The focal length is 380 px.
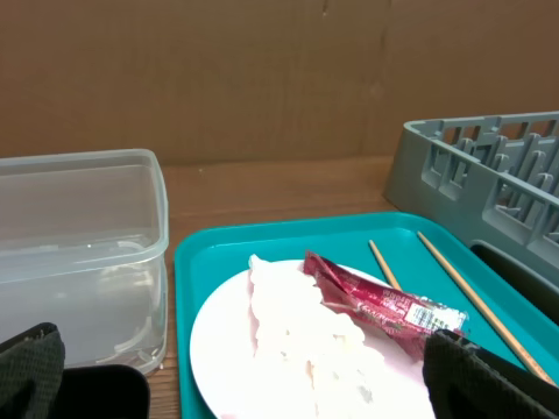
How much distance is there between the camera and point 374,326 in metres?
0.29

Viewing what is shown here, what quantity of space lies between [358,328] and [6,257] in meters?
0.35

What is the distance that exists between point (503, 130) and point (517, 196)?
0.24 m

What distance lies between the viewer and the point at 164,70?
532 millimetres

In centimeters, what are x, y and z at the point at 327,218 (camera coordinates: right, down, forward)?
(5.5, 1.0, 44.5)

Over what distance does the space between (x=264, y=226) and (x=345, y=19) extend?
1.120 feet

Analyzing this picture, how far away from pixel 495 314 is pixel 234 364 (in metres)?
0.24

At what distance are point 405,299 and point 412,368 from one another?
5.0 cm

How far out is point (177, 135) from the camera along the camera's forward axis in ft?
1.91

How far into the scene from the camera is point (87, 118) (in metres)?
0.54

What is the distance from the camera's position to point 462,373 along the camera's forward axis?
0.08 m

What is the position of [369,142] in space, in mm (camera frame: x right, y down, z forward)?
(153, -115, 668)

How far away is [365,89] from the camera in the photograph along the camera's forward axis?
2.028ft

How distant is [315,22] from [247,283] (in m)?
0.41

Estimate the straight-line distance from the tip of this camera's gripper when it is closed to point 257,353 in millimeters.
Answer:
196

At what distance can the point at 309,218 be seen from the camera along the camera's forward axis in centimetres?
48.1

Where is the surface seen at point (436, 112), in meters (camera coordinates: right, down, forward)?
(0.265, -0.166, 0.669)

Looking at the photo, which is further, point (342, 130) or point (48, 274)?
point (342, 130)

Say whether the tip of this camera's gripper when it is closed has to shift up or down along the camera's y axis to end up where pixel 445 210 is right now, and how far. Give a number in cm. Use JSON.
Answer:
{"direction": "up", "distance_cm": 3.3}

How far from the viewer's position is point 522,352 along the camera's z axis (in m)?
0.31

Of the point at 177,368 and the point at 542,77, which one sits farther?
the point at 542,77

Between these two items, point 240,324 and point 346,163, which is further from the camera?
point 346,163

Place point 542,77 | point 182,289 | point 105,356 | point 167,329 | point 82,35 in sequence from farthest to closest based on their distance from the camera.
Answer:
point 542,77
point 82,35
point 182,289
point 167,329
point 105,356

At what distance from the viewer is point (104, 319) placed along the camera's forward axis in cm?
24.0

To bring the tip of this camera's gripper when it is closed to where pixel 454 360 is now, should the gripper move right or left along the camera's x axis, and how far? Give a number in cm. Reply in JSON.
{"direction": "right", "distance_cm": 4.8}

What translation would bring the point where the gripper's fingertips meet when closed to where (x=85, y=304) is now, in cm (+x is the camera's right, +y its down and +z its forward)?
(-11.3, 2.6, 13.3)

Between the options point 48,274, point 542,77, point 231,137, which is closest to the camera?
point 48,274
